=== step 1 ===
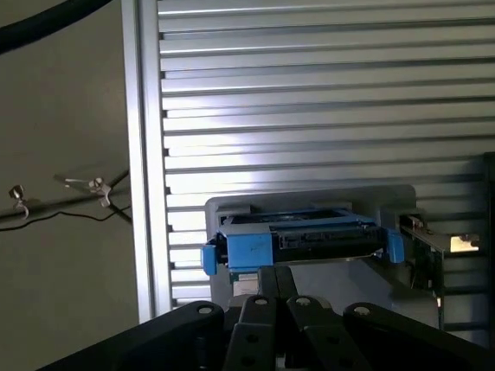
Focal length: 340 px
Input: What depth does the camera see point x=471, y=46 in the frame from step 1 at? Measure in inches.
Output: 13.6
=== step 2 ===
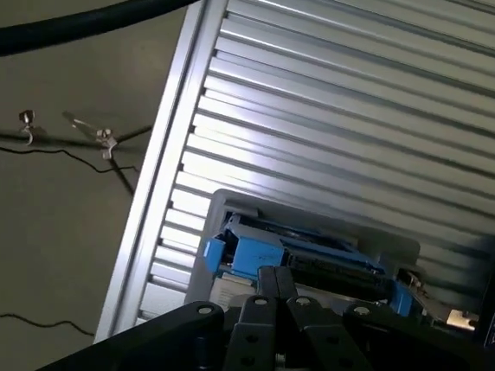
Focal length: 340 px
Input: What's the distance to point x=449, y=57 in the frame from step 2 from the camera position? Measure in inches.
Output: 13.4
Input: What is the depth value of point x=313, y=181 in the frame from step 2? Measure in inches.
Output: 13.7
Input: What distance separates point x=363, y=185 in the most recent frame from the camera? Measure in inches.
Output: 13.7
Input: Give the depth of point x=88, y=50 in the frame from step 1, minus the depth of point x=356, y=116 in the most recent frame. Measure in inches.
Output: 36.3
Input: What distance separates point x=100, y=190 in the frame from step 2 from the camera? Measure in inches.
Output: 48.9
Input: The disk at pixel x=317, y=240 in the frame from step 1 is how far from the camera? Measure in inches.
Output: 7.9
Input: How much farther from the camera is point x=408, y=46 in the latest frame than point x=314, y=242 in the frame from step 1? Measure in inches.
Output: 5.5
